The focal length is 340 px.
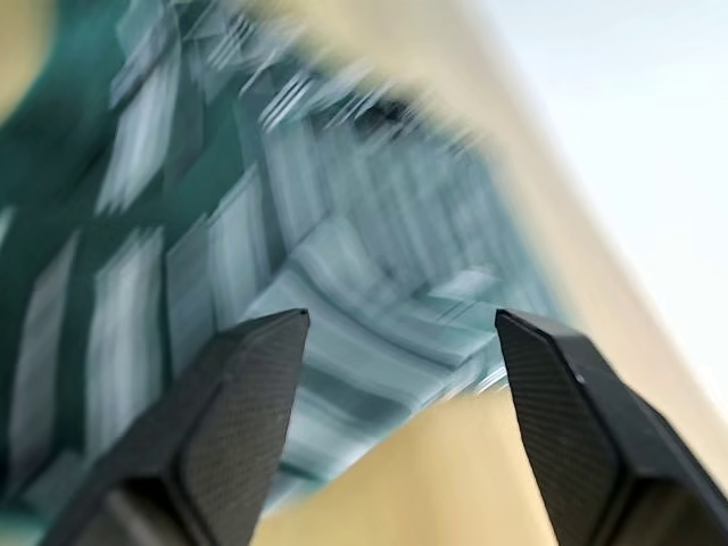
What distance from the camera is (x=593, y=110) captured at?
574 mm

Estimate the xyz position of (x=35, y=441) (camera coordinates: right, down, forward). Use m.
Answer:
(-0.121, 0.053, 0.124)

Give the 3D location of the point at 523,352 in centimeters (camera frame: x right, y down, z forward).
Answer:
(3.6, 1.3, 8.2)

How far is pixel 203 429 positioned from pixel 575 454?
0.06 meters

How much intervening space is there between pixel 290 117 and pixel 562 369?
9.47 inches

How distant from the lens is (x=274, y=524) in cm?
14.3

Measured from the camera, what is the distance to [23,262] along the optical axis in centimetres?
14.0

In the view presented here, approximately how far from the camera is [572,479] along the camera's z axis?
63 millimetres

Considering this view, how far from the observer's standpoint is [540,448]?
0.242 feet

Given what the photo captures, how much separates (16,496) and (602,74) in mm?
797

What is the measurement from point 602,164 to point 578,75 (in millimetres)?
160

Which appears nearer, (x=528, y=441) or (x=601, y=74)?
(x=528, y=441)

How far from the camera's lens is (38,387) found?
0.13m

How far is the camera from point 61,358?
13.6 cm

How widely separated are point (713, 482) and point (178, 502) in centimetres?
7.8

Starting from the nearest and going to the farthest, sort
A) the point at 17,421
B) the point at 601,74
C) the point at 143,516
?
the point at 143,516 → the point at 17,421 → the point at 601,74

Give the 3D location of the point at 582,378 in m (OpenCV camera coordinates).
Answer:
(0.038, 0.015, 0.062)

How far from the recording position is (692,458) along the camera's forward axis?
5.1cm

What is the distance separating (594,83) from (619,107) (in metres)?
0.06

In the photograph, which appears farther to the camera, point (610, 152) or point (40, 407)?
point (610, 152)

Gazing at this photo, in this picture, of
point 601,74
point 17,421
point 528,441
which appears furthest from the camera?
point 601,74

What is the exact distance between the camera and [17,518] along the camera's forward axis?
0.11 m

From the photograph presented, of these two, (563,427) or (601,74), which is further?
(601,74)
